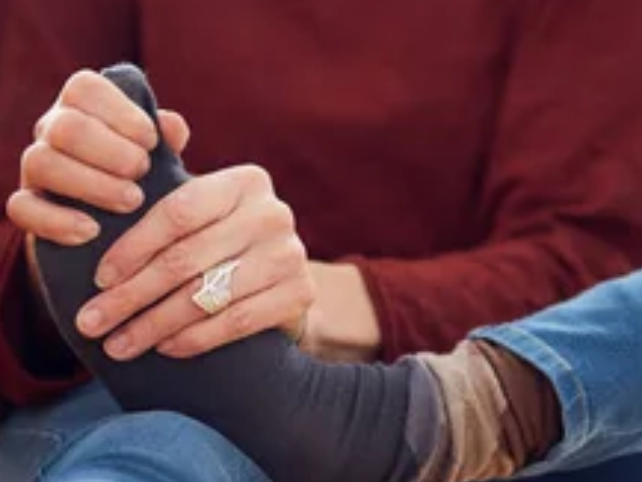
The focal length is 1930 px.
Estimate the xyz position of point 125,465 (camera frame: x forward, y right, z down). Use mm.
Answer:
(835, -84, 97)

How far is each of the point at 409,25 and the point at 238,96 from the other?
13cm

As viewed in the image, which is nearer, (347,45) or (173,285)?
(173,285)

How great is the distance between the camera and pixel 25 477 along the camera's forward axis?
40.6 inches

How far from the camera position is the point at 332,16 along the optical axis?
1314 mm

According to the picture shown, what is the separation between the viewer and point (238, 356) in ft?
3.02

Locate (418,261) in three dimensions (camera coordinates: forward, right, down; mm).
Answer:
(1181, 60, 13)

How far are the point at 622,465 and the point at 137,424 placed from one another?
1.07ft

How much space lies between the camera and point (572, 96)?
1.26 m

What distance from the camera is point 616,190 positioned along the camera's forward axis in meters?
1.24

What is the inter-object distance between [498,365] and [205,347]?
5.7 inches

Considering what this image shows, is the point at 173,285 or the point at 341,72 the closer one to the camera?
the point at 173,285

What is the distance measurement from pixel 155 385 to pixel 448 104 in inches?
16.7

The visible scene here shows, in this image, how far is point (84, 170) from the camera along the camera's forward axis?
0.91 m

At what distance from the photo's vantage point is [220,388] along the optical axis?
918mm

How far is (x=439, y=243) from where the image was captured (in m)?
1.30

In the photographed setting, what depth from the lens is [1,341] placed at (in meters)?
1.14

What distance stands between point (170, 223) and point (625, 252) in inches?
17.0

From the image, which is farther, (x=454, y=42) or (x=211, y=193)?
(x=454, y=42)

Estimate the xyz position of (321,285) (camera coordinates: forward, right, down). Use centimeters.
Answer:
(113, 0, 3)

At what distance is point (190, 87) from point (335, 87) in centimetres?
10
